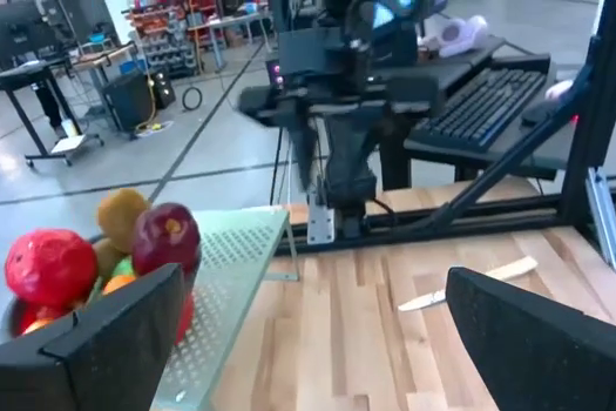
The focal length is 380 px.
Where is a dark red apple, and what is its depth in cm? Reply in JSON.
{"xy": [166, 236], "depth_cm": 34.3}
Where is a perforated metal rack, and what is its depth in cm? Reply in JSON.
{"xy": [241, 234], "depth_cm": 54.9}
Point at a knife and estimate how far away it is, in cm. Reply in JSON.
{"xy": [522, 265], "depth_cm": 56.6}
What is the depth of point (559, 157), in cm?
67.7
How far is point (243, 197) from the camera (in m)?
2.59
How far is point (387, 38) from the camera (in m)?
1.02
